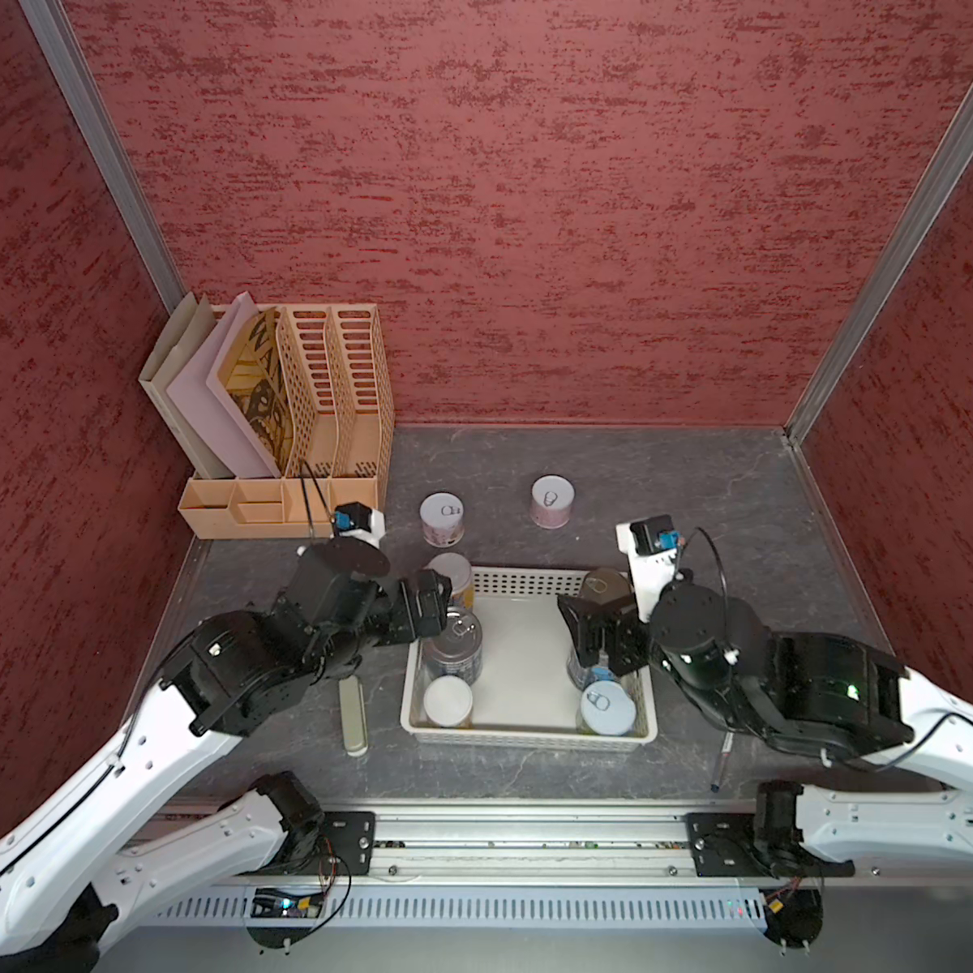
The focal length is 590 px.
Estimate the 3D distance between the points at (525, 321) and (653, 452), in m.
0.379
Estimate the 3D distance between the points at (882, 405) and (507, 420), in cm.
68.8
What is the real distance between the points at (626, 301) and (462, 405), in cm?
39.1
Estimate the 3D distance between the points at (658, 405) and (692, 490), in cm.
20.6
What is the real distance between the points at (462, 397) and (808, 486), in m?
0.735
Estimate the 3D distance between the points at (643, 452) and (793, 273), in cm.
40.9
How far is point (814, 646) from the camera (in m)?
0.445
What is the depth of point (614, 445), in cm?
120.7
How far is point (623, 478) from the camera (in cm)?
115.2
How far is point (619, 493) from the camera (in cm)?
112.9
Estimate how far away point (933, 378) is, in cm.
89.9
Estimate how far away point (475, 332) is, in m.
1.093
